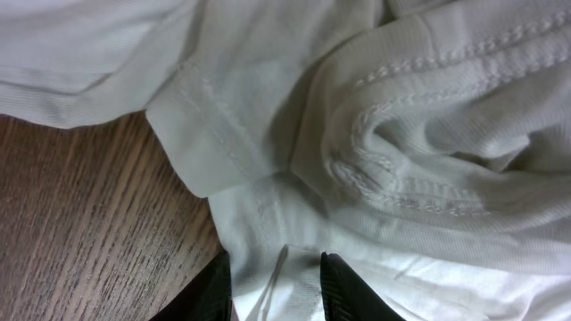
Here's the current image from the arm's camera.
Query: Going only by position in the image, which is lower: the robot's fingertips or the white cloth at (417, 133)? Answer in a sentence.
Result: In the image, the robot's fingertips appear lower than the white cloth at (417, 133).
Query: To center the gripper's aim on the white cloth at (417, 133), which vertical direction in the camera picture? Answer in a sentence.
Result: In the camera picture, the vertical way to aim at the white cloth at (417, 133) is up.
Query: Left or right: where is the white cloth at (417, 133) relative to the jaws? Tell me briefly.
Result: The white cloth at (417, 133) lies to the gripper's right.
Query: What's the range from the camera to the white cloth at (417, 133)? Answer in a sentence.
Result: The camera is separated from the white cloth at (417, 133) by 58 millimeters.
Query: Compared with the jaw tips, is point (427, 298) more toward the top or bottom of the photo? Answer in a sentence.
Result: Point (427, 298) is nearer the bottom of the photo than the jaw tips.
